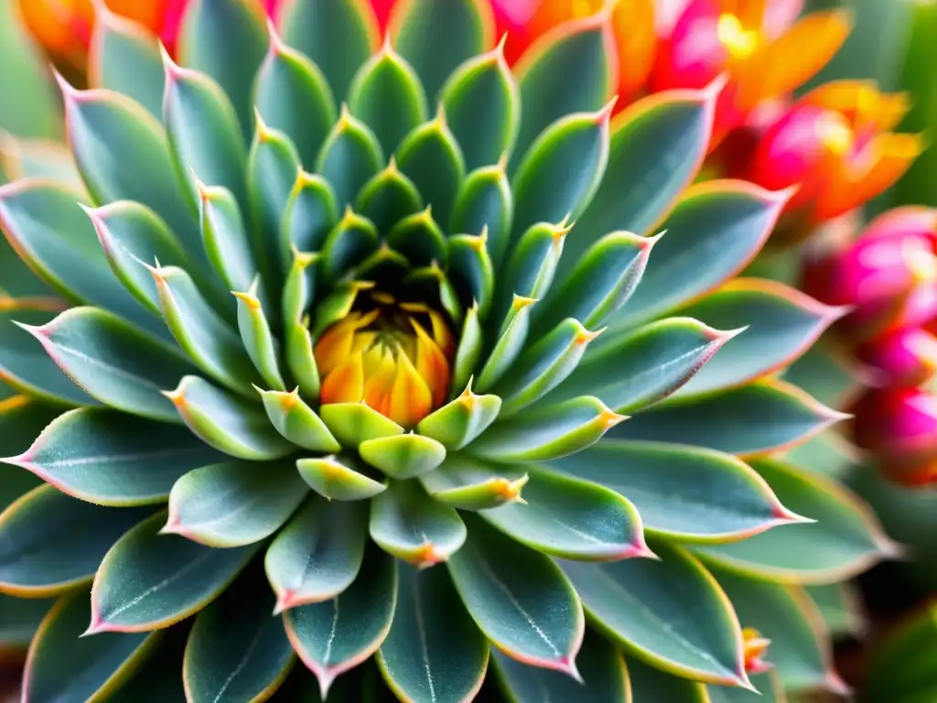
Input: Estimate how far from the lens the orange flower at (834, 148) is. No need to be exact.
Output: Approximately 21 centimetres.
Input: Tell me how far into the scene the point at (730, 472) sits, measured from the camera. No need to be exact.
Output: Approximately 19 centimetres.
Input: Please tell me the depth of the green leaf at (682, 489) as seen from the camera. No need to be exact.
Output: Approximately 19 centimetres.
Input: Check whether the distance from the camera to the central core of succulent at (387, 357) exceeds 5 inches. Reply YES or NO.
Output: YES.
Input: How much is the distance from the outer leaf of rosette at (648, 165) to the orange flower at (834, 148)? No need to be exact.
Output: Approximately 4 centimetres.
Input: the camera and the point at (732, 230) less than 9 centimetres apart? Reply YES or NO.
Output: NO.
